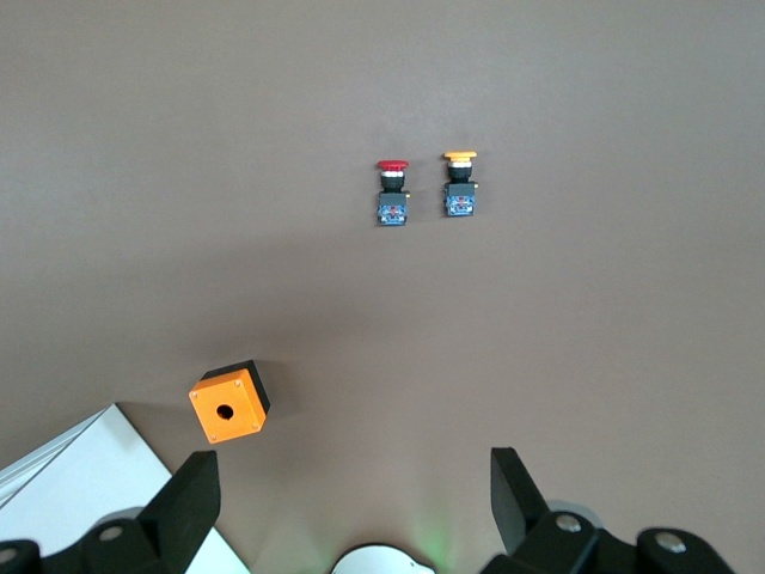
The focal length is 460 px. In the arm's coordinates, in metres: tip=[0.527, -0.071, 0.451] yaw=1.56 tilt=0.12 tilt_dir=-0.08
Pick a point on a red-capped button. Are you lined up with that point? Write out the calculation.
Red-capped button: pixel (389, 164)
Spot straight below the gripper: (376, 251)
Error right in the picture ≈ 0.018 m
Error up in the picture ≈ 0.109 m
Picture right, in the arm's axes = (cos(yaw), sin(yaw)) = (cos(1.56), sin(1.56)) = (0.011, 1.000)
Picture up, in the arm's axes = (-sin(yaw), cos(yaw)) = (-1.000, 0.011)
Move = error right · picture right + error up · picture up = 0.018 · (0.011, 1.000) + 0.109 · (-1.000, 0.011) = (-0.109, 0.019) m
Target = tip + move = (0.527, -0.071) + (-0.109, 0.019) = (0.418, -0.052) m
Length of the move = √((-0.109)² + 0.019²) = 0.111 m
Lined up (within 0.02 m)? 0.111 ≥ 0.02, so no
